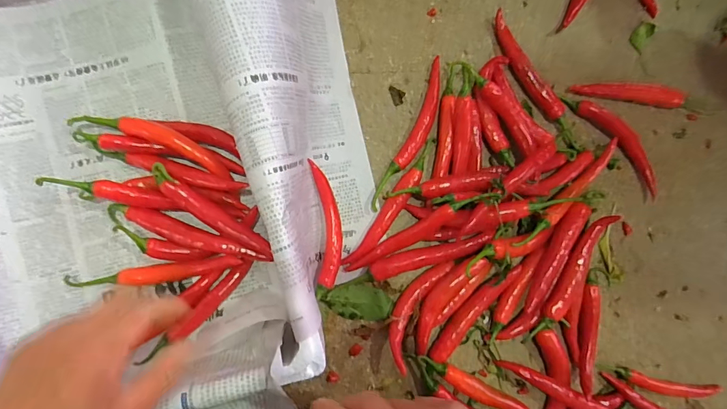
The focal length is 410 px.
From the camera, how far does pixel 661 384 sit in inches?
18.12

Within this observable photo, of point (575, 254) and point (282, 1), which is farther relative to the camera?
point (575, 254)

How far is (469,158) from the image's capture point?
46.6cm

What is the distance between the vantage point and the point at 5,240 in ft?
1.302

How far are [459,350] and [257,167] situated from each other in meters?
0.306

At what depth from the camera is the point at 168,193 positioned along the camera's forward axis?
39.2 centimetres

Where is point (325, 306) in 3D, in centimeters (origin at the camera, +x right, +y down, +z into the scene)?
(-4.3, 11.5, 45.0)

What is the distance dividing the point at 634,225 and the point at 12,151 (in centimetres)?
68.7

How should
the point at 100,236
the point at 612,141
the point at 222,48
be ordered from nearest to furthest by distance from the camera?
the point at 222,48 → the point at 100,236 → the point at 612,141

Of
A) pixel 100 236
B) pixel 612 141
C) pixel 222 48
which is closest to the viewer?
pixel 222 48

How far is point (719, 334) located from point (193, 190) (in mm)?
621

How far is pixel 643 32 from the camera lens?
51.2 centimetres

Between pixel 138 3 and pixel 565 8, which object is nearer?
pixel 138 3

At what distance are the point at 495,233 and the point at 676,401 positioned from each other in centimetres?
29.9

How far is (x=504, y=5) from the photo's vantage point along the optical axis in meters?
0.503

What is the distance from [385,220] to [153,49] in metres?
0.299

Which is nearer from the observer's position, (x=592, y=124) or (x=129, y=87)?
(x=129, y=87)

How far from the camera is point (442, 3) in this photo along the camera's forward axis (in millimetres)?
496

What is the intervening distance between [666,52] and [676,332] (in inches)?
13.35

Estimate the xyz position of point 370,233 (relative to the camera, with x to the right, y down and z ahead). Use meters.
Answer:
(0.007, 0.034, 0.457)

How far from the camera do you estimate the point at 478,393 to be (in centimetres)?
43.6

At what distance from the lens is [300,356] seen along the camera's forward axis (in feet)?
1.130

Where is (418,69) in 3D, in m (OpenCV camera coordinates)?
(0.064, -0.157, 0.486)
